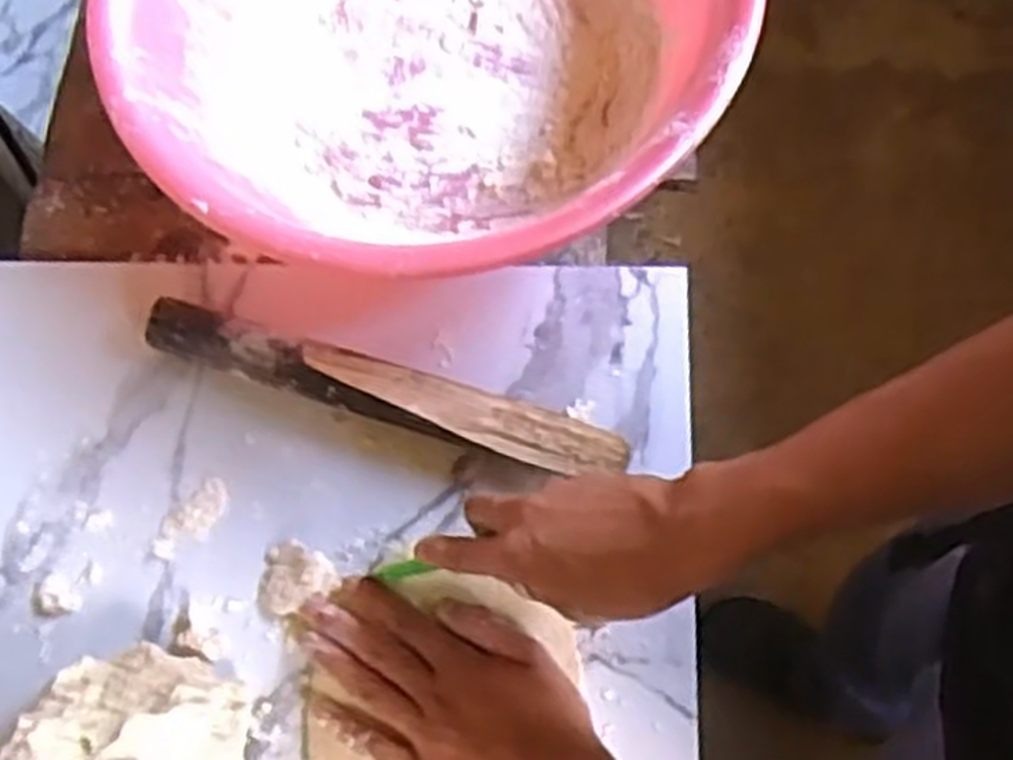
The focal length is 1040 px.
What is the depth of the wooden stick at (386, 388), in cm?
63.4
